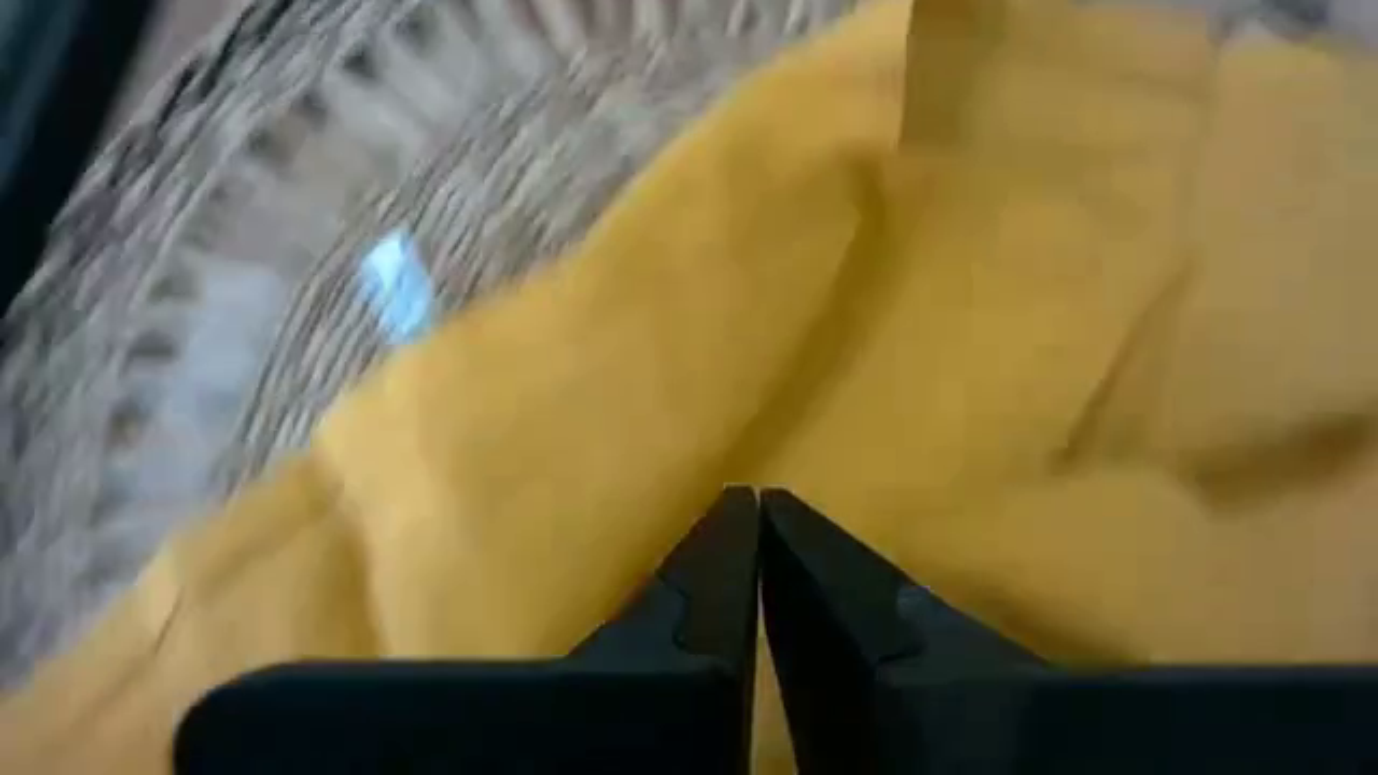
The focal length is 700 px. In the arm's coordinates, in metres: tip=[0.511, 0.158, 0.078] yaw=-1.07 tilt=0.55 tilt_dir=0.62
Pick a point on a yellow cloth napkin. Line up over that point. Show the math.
Yellow cloth napkin: pixel (1002, 326)
Going straight down, the gripper lands at: (757, 521)
Error right in the picture ≈ 0.052 m
Error up in the picture ≈ 0.040 m
Picture right, in the arm's axes = (cos(yaw), sin(yaw)) = (cos(-1.07), sin(-1.07)) = (0.480, -0.877)
Picture up, in the arm's axes = (-sin(yaw), cos(yaw)) = (0.877, 0.480)
Move = error right × picture right + error up × picture up = 0.052 × (0.480, -0.877) + 0.040 × (0.877, 0.480) = (0.060, -0.026) m
Target = tip + move = (0.511, 0.158) + (0.060, -0.026) = (0.571, 0.132) m
Distance to move = √(0.060² + (-0.026)²) = 0.065 m
Lined up to begin with (within 0.02 m)? 0.065 ≥ 0.02, so no
